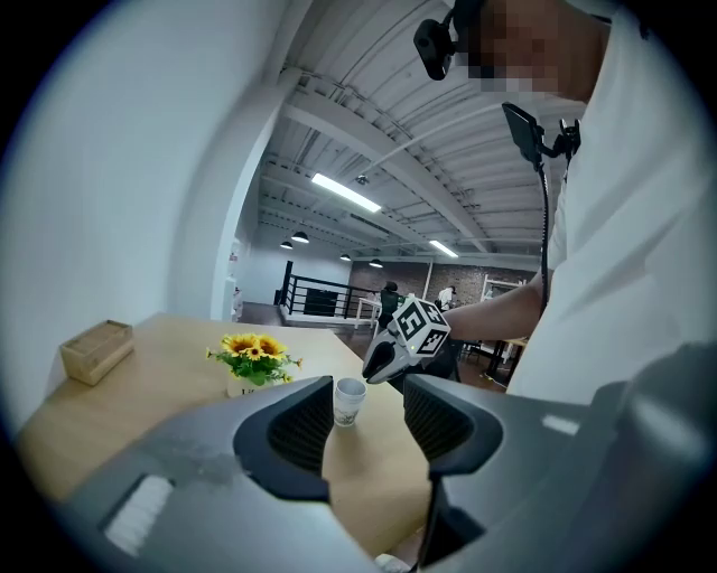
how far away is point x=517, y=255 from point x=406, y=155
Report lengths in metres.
That's roughly 3.387 metres.
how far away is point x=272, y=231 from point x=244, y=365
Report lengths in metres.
That's roughly 5.253 metres.
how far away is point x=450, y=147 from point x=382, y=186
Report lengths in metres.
That's roughly 1.400 metres.
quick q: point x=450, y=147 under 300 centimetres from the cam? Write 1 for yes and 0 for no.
1
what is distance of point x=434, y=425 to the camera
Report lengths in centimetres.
It's 7.2 centimetres away.
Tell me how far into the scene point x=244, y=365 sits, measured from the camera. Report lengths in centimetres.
The depth is 30.3 centimetres.
